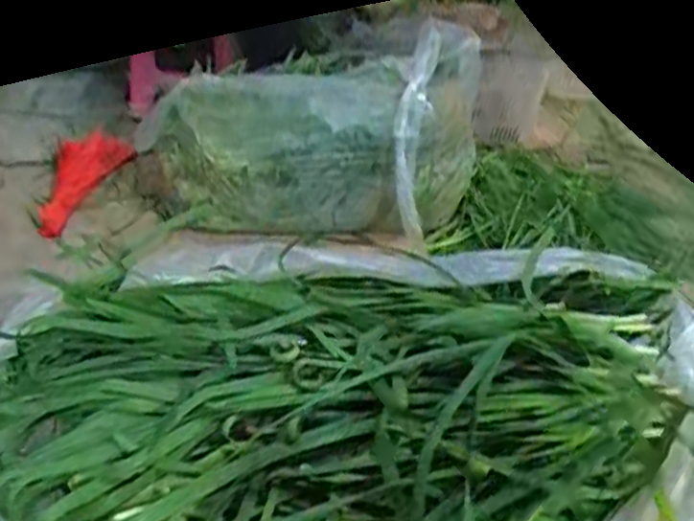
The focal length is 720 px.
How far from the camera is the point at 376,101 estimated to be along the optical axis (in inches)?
47.15

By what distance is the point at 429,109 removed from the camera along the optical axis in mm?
1191

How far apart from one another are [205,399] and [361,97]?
84.0cm

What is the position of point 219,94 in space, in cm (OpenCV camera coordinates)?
(-19.2, -25.1, 109.3)

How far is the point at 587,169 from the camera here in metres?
1.522

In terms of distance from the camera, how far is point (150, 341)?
47.9cm

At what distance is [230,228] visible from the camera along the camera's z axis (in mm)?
1188

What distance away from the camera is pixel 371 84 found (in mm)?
1191

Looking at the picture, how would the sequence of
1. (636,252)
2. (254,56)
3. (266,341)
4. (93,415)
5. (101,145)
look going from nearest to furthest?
(93,415)
(266,341)
(254,56)
(101,145)
(636,252)

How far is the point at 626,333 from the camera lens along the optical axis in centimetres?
71.8

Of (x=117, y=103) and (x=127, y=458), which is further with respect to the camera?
(x=117, y=103)

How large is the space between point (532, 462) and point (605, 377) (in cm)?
11.8

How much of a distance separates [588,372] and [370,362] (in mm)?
215

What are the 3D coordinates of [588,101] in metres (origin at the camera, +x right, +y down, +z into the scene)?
(0.659, -0.434, 1.980)

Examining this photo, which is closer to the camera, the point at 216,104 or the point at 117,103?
the point at 216,104

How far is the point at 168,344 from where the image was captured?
0.478 meters

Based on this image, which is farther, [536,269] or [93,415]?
[536,269]

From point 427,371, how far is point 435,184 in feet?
2.667

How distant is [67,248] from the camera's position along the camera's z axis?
1.362 metres

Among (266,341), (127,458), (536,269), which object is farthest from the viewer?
(536,269)

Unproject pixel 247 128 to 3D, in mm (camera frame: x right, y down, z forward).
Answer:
(-154, -205, 1128)

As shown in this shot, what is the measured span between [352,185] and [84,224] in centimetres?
51.1

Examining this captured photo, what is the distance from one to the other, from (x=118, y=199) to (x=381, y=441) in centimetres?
95.8
